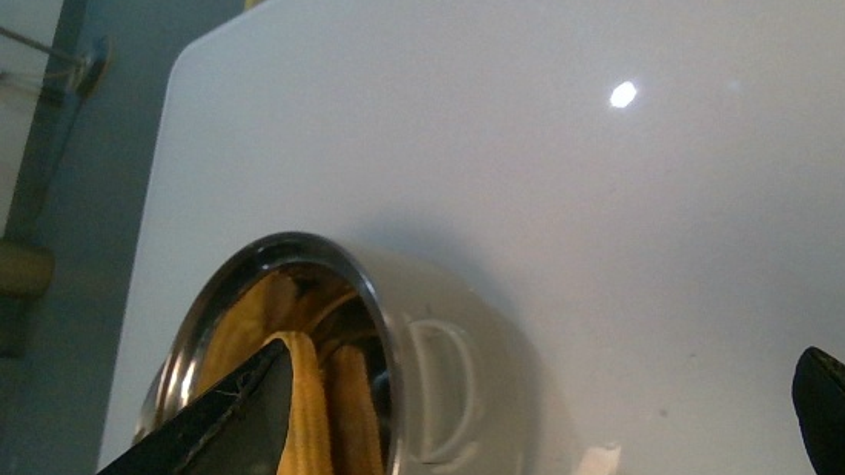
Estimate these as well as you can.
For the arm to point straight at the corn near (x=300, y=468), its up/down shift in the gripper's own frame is 24 centimetres down.
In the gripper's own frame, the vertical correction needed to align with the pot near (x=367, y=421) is 25 centimetres down.
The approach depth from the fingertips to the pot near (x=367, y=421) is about 22 centimetres.
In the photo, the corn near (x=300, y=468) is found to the left of the gripper.
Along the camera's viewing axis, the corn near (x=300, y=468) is 37 centimetres out.
